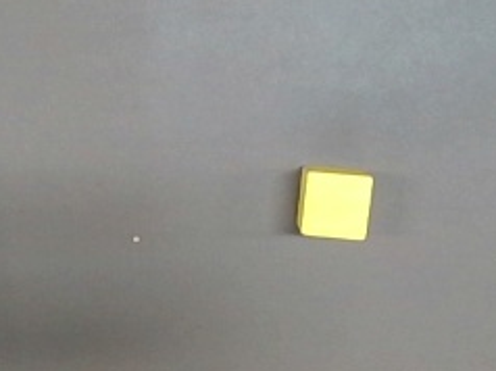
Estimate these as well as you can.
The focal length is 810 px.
What's the yellow block's width?

57 millimeters

Tell me the distance between the camera and the yellow block.

611 millimeters

